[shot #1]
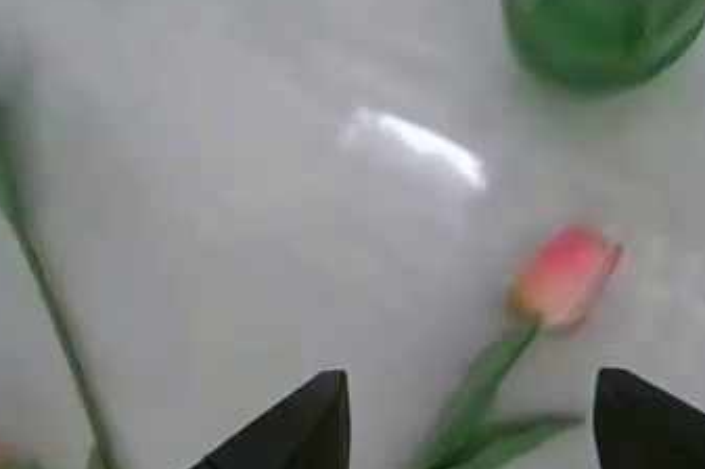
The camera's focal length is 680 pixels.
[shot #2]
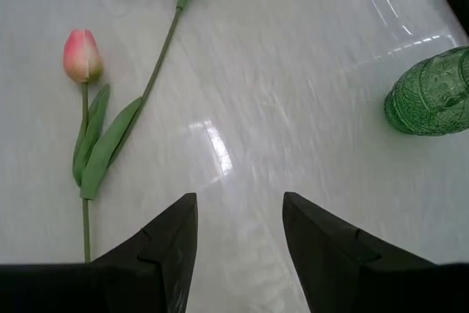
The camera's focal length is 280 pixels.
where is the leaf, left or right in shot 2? Left.
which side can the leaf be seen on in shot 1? Right.
